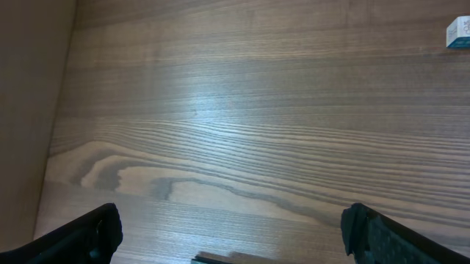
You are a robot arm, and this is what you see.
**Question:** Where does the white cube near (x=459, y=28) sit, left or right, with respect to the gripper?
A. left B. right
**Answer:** B

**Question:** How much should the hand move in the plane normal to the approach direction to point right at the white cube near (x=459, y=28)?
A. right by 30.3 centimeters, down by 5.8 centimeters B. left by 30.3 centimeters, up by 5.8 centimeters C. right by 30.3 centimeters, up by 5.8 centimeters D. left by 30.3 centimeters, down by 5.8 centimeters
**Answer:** C

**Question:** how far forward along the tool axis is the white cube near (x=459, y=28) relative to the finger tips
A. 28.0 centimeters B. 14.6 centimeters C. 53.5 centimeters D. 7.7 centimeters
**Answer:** A

